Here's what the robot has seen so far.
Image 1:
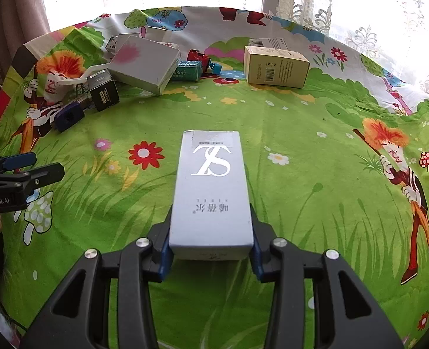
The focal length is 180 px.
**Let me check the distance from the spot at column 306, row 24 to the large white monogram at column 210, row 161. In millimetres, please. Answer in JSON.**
{"estimate_mm": 420}

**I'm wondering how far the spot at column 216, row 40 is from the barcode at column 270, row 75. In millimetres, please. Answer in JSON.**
{"estimate_mm": 162}

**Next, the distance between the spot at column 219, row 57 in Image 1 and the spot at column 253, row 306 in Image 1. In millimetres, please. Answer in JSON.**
{"estimate_mm": 380}

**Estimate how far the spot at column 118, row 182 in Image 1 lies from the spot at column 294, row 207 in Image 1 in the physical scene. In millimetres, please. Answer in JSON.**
{"estimate_mm": 149}

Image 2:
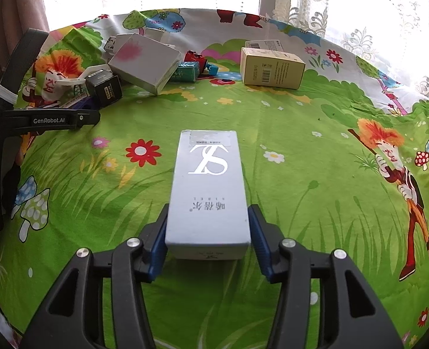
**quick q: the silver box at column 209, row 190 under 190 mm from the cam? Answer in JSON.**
{"estimate": true}

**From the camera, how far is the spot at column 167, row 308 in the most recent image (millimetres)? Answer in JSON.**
{"estimate_mm": 89}

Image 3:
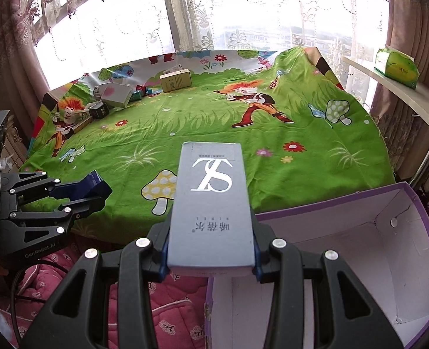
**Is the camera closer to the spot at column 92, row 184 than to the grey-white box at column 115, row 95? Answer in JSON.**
{"estimate": true}

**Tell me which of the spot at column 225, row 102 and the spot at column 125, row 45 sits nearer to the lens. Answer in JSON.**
{"estimate": "spot at column 225, row 102"}

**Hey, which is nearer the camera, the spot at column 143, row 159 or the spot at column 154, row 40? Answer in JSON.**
{"estimate": "spot at column 143, row 159"}

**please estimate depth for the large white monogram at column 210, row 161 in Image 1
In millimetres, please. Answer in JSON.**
{"estimate_mm": 110}

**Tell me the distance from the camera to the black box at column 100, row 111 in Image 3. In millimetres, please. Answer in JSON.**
{"estimate_mm": 454}

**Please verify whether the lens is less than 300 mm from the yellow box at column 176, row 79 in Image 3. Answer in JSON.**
{"estimate": false}

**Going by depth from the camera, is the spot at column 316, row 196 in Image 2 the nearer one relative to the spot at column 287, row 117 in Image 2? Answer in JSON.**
{"estimate": true}

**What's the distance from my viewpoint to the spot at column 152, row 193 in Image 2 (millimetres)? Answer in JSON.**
{"estimate_mm": 139}

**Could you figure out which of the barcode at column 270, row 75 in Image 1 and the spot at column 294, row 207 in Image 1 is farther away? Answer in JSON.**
{"estimate": "barcode at column 270, row 75 in Image 1"}

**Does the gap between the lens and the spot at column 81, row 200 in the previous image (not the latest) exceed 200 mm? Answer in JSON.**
{"estimate": false}

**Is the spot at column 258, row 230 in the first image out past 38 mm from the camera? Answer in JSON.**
{"estimate": true}

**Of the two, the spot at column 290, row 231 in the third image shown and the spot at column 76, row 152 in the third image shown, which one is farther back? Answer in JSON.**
{"estimate": "spot at column 76, row 152 in the third image shown"}

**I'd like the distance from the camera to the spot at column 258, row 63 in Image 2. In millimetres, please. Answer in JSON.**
{"estimate_mm": 225}

